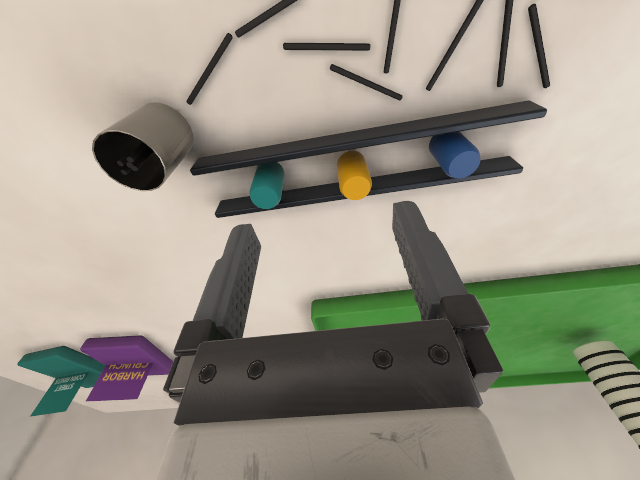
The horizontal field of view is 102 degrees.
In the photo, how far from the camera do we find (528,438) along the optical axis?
1.128 metres

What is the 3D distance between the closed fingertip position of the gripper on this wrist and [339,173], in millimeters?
214

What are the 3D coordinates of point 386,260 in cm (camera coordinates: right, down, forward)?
(12.9, 4.0, 49.8)

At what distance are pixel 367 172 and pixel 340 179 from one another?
1.32 inches

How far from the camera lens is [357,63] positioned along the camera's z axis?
278 mm

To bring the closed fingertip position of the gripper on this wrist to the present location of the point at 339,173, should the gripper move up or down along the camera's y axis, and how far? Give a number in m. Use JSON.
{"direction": "up", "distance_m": 0.078}

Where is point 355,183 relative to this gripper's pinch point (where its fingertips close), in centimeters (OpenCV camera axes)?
(4.1, -6.0, 17.9)

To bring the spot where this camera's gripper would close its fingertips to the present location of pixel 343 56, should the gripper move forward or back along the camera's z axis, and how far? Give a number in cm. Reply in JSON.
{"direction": "forward", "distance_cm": 14.3}

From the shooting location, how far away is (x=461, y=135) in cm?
30.8

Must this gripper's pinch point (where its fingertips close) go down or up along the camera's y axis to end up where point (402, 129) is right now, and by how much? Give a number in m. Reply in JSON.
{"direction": "up", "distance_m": 0.123}

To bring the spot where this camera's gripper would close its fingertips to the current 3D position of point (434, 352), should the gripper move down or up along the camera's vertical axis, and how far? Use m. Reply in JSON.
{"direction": "down", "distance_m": 0.034}

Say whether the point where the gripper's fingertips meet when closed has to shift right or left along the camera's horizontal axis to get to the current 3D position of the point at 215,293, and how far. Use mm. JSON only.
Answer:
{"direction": "left", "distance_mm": 41}

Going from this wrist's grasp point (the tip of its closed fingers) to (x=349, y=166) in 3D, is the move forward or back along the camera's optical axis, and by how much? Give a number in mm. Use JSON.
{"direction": "forward", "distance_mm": 186}

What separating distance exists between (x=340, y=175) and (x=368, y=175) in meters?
0.035

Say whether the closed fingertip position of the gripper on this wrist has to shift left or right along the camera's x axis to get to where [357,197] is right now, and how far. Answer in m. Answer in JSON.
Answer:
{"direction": "right", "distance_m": 0.046}

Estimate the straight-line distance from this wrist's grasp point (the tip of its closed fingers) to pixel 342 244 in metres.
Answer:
0.339

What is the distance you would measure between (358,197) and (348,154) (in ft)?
0.204

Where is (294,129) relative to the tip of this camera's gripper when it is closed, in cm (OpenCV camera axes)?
(-3.4, -13.2, 19.4)

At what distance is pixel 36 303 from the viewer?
0.579 m

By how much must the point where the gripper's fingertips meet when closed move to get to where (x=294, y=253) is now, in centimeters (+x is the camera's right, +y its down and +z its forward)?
(-4.9, 3.2, 35.0)
